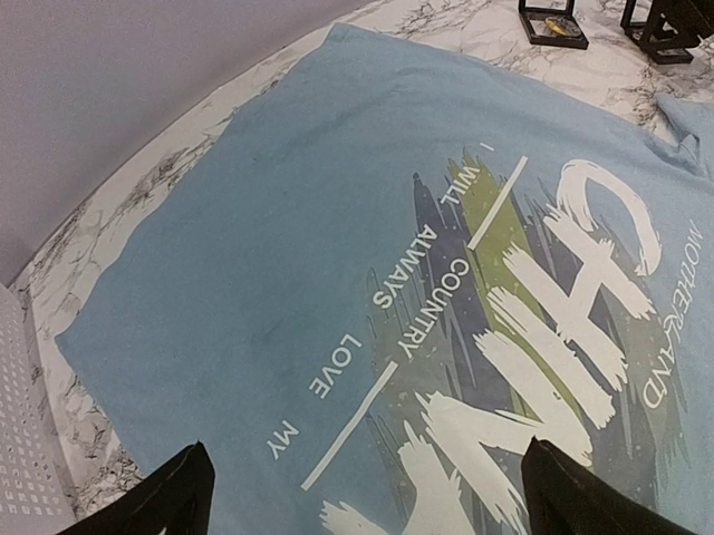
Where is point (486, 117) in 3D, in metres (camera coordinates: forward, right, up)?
(0.292, 0.106, 0.135)

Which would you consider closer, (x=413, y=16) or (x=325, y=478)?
(x=325, y=478)

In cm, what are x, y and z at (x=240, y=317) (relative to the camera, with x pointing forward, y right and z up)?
(25.8, -8.8, -3.0)

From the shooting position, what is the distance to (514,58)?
0.326m

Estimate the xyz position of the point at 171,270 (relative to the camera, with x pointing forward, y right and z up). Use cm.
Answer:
(28.8, -16.1, 0.4)

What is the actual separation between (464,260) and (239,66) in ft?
1.214

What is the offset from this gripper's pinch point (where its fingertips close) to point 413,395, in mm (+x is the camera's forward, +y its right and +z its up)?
(123, 28, -18)

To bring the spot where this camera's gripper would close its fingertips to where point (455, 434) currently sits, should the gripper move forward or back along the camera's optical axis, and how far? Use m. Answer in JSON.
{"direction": "forward", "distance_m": 0.108}

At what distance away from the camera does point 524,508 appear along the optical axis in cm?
17.4

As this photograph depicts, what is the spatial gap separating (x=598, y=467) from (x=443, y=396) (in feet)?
0.357

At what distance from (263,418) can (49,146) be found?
392 mm

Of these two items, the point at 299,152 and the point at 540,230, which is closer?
the point at 540,230

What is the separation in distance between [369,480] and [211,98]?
0.420 m

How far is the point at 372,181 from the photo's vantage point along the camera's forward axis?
0.284 metres

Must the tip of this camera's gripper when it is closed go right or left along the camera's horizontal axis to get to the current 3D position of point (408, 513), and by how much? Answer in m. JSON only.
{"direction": "right", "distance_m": 0.025}

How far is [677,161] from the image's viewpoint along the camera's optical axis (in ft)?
0.775

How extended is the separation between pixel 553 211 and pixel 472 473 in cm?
18.5

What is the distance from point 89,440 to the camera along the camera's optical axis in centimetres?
24.0

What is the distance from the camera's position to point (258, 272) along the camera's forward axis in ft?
0.885

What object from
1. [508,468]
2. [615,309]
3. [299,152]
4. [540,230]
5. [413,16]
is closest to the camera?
[508,468]

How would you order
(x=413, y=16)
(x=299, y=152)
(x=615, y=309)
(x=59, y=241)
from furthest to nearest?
1. (x=413, y=16)
2. (x=59, y=241)
3. (x=299, y=152)
4. (x=615, y=309)

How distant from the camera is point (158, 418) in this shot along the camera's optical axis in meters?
0.236

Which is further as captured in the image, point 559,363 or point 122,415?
point 122,415

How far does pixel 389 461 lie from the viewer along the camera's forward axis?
0.661ft

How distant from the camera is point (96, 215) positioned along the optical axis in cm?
34.6

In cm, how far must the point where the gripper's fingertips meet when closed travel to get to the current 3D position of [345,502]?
13.2

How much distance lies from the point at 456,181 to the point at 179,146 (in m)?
0.292
